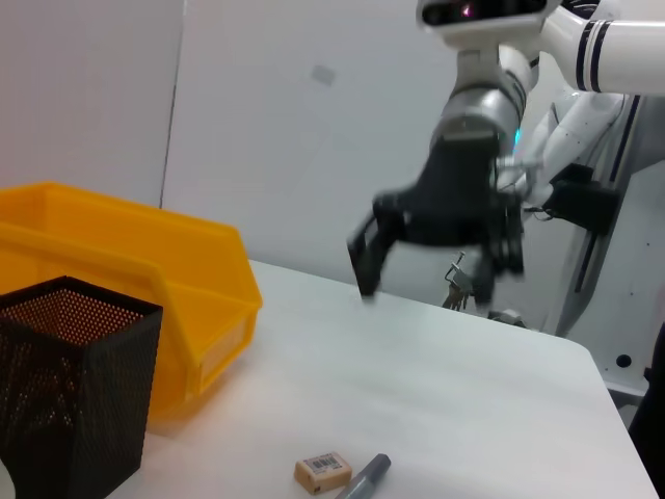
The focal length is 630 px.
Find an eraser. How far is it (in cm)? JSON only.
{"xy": [322, 471], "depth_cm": 41.1}
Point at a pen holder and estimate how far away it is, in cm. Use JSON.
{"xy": [74, 385], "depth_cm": 31.4}
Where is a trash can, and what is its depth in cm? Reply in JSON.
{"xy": [197, 271], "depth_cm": 54.5}
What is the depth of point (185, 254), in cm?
54.4
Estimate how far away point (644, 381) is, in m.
2.028
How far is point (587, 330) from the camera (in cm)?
200.5
